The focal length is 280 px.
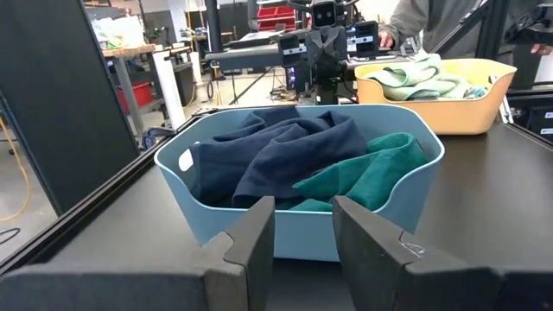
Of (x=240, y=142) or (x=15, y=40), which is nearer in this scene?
(x=240, y=142)

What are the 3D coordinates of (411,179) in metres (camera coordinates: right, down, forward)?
(0.104, 0.016, 0.218)

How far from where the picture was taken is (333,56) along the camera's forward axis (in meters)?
0.51

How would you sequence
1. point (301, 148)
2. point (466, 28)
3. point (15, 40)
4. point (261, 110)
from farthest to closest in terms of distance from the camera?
point (15, 40) > point (466, 28) > point (261, 110) > point (301, 148)

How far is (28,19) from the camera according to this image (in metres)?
1.29

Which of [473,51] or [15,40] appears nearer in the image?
[473,51]

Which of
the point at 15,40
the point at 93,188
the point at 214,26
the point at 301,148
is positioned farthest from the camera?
the point at 93,188

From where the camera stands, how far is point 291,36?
544mm

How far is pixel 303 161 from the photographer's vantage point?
0.29 meters

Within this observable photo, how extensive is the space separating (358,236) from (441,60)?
0.65 m

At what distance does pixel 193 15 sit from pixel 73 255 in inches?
205.60

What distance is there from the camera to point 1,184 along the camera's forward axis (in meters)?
2.52

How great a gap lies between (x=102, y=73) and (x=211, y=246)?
1875mm

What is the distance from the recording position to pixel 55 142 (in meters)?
1.43

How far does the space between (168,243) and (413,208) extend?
0.927 feet

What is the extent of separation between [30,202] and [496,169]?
2922mm

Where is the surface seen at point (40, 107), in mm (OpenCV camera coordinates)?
(-1168, -248, 1353)

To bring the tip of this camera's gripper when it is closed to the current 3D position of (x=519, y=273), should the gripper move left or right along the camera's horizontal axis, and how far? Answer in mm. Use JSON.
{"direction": "right", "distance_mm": 20}

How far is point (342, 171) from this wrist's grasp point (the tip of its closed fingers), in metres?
0.16

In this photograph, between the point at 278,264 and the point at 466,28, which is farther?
the point at 466,28

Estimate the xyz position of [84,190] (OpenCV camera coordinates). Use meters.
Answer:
(-1.107, 0.183, 1.575)

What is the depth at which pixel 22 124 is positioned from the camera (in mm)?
1309

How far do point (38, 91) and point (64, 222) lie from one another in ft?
4.45

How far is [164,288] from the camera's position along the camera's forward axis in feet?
0.12

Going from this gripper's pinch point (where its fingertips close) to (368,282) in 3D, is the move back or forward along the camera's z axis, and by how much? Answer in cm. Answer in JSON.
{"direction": "back", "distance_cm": 3.6}

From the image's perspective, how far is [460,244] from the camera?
0.978 ft

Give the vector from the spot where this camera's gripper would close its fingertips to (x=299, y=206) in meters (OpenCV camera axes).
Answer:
(0.010, 0.028, 0.162)
